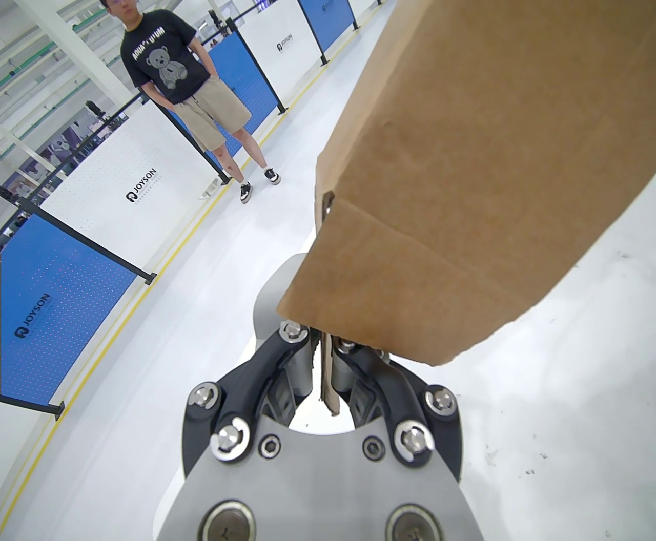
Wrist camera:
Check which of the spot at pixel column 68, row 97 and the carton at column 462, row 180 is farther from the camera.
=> The spot at pixel column 68, row 97 is farther.
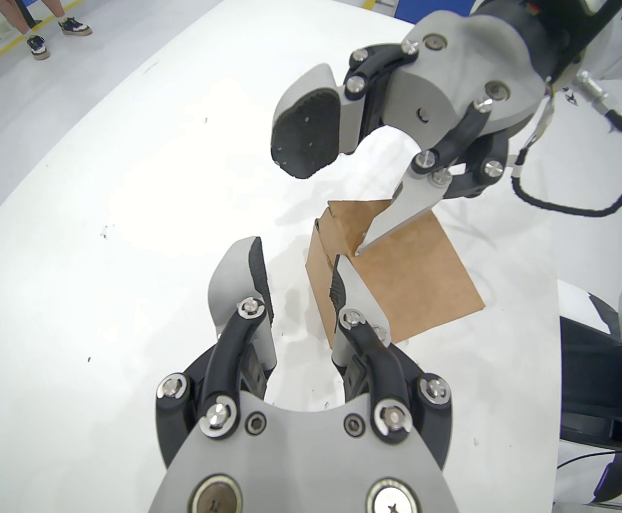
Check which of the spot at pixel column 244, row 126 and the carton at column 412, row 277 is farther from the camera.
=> The spot at pixel column 244, row 126 is farther.
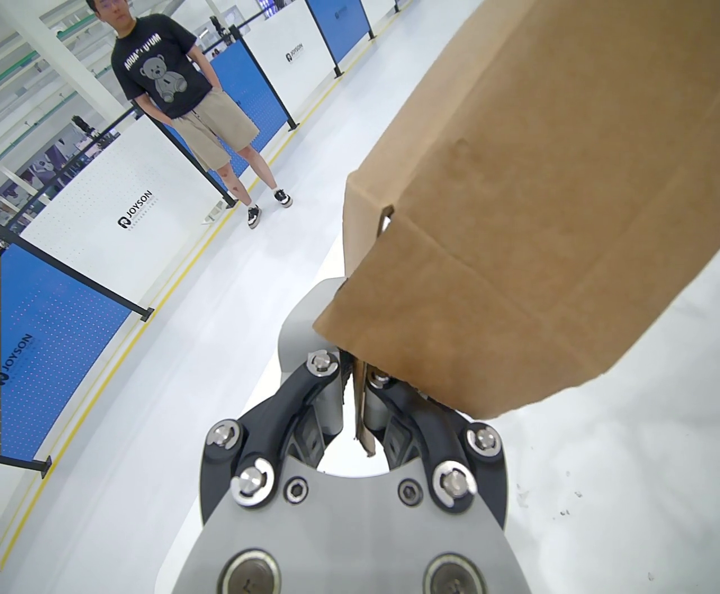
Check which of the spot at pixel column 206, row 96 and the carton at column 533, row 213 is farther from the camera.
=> The spot at pixel column 206, row 96 is farther.
